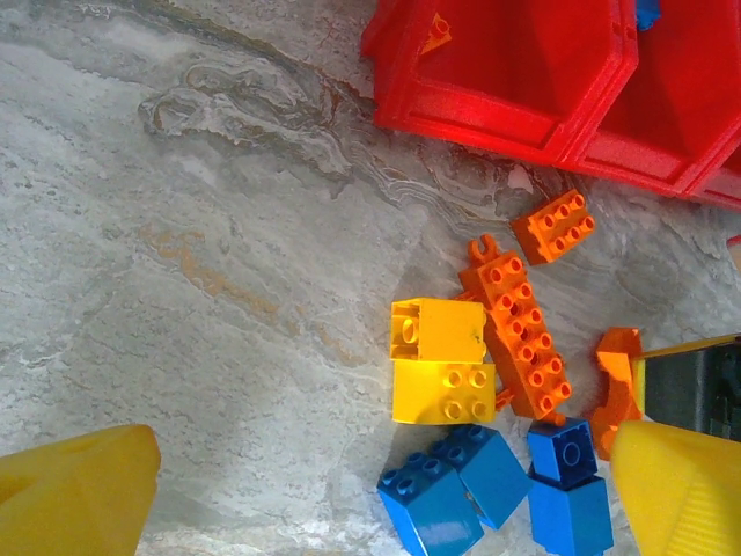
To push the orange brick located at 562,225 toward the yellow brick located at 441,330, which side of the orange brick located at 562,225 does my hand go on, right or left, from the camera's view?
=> Right
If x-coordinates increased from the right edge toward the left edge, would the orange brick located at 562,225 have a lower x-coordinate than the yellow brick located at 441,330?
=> Yes
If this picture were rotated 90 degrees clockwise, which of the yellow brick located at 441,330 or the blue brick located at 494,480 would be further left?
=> The blue brick
